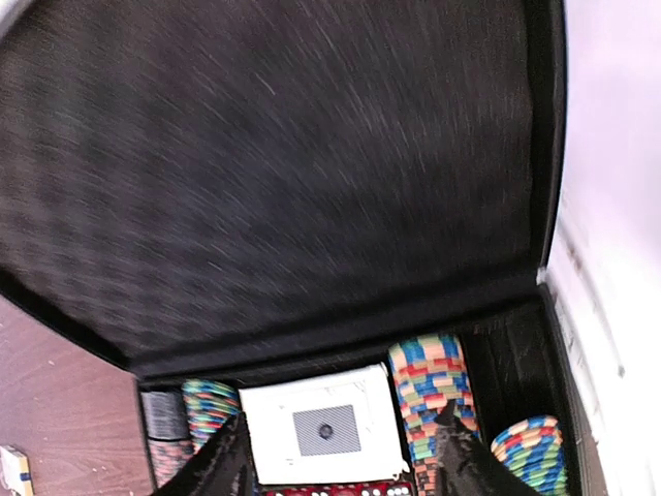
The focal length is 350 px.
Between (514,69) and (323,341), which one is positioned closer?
(514,69)

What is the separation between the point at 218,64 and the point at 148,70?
0.023 meters

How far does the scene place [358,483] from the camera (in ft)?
0.574

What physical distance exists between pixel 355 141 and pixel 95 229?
12.0 cm

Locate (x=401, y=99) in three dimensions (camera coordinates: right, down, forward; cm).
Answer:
(2.1, -4.7, 10.4)

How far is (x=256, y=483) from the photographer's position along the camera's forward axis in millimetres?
189

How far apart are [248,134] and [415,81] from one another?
2.23 inches

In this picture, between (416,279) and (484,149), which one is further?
(416,279)

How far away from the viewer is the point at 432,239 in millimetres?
158

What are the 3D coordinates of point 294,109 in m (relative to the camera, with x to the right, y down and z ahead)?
(-0.013, -0.043, 0.104)

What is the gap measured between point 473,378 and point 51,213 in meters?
0.235

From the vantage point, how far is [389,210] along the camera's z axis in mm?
142

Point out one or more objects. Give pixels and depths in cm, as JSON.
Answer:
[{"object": "black briefcase-style case", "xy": [259, 176], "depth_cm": 12.3}, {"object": "white card deck", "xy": [322, 426], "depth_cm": 18.1}]

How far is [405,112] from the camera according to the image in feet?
0.354

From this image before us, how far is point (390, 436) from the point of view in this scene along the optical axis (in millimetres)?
167

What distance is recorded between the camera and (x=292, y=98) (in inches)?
3.98

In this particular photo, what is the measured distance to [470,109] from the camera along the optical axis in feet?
0.355

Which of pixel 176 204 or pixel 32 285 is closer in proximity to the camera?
pixel 176 204
